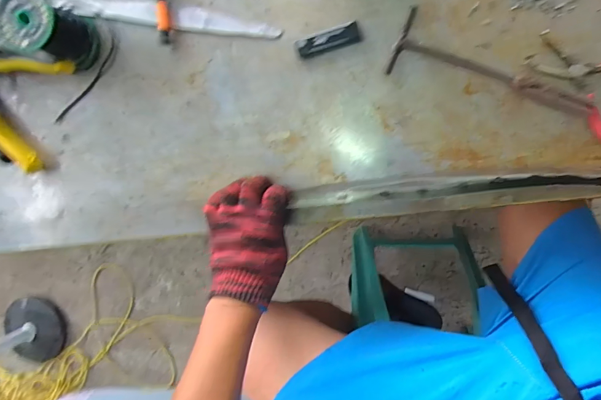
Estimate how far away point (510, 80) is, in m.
0.380
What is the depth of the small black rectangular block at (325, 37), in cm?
41.5
